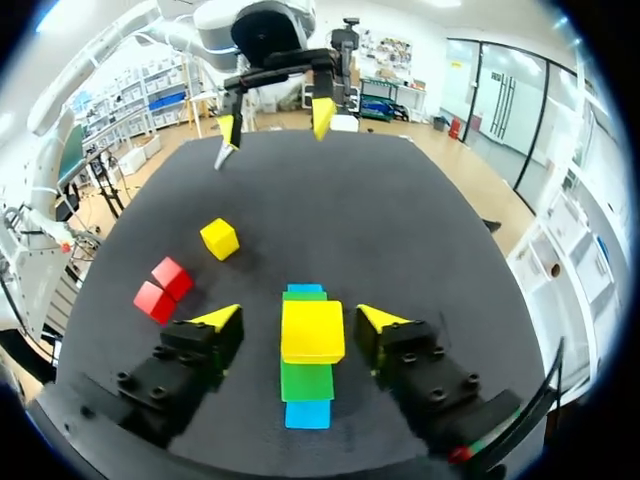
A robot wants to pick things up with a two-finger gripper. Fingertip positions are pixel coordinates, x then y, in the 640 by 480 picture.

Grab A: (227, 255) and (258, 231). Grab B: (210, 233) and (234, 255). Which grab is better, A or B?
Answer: B

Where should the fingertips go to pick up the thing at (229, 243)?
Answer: [[195, 252], [249, 234]]

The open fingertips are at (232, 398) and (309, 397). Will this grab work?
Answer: No

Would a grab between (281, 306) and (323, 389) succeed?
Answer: Yes

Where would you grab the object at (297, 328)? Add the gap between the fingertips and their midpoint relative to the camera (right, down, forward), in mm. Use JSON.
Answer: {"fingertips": [[268, 341], [352, 342]], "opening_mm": 52, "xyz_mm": [3, 68, 117]}

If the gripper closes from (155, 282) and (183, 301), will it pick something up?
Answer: Yes

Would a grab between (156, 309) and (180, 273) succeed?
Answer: No

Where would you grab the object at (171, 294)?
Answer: [[152, 327], [186, 266]]

